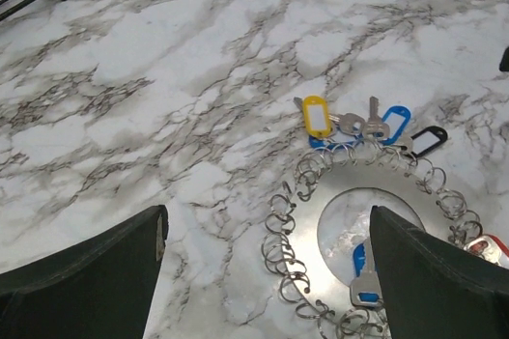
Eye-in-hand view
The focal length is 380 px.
Query: Give the lateral move that would center the gripper on the yellow key.
Result: 4 cm to the right
Query: Would the gripper still be short of the yellow key after advancing 40 cm in the direction it points?
Result: nope
